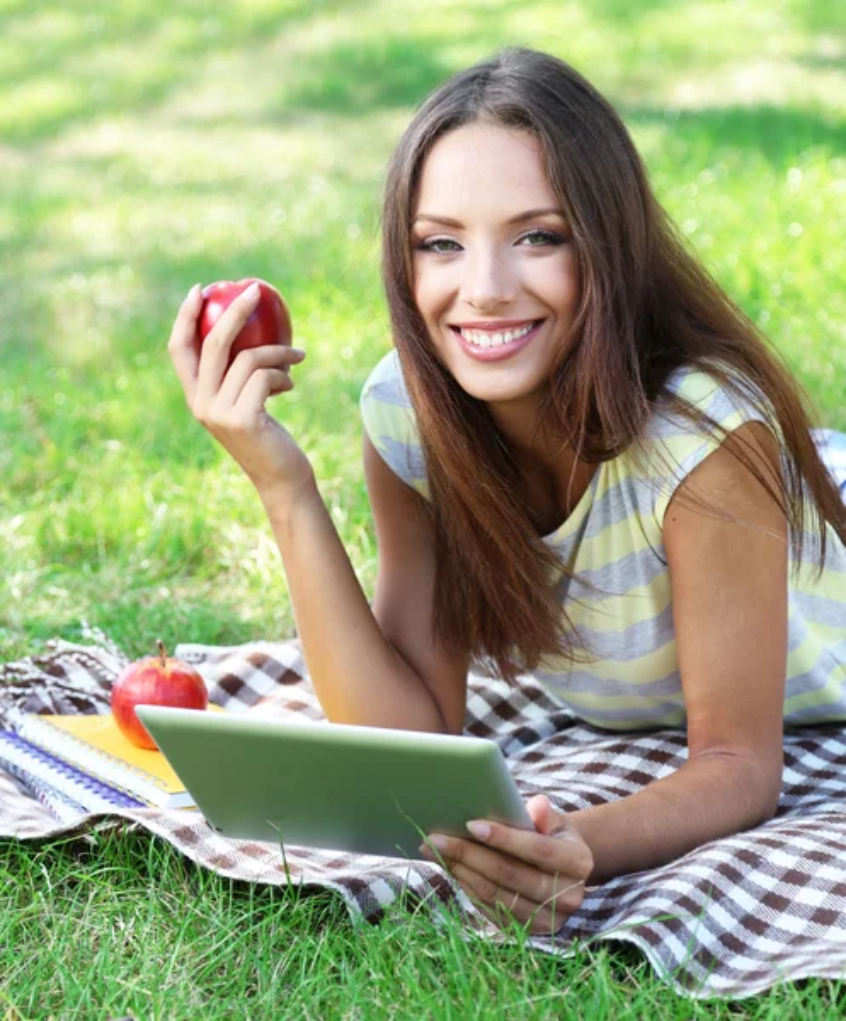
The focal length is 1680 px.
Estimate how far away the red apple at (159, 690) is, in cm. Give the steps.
Edge pixels: (118, 728), (193, 668)
True span ~ 18.4 cm
Span in pixels = sqrt((193 - 118)**2 + (728 - 668)**2) = 96 px
Depth = focal length * true span / span in pixels = 1680 * 18.4 / 96 = 322.0 cm
